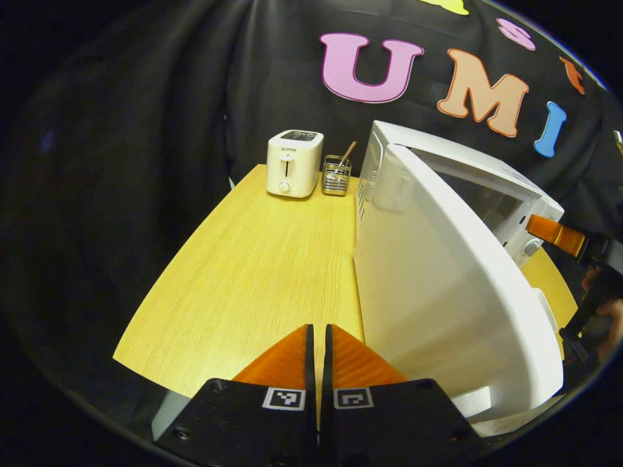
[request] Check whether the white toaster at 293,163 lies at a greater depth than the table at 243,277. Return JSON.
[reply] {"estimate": true}
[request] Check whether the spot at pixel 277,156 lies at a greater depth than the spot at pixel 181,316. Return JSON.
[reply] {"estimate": true}
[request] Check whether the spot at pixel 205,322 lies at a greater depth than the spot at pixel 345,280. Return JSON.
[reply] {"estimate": false}
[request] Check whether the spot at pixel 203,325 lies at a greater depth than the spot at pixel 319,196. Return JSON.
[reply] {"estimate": false}
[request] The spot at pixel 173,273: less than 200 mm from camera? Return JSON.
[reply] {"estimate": false}
